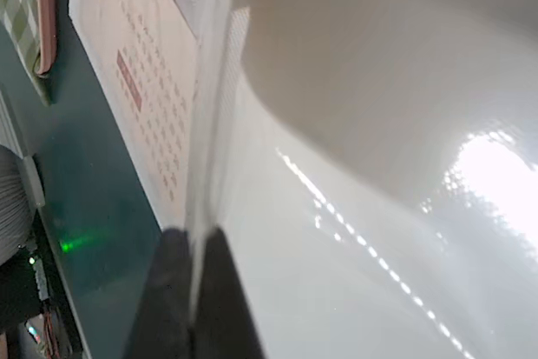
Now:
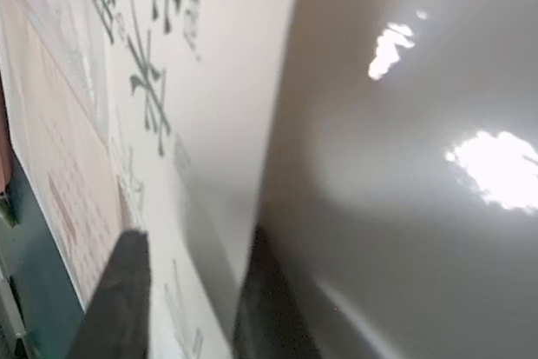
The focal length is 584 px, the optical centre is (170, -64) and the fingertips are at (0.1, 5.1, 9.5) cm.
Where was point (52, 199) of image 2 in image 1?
[117, 74]
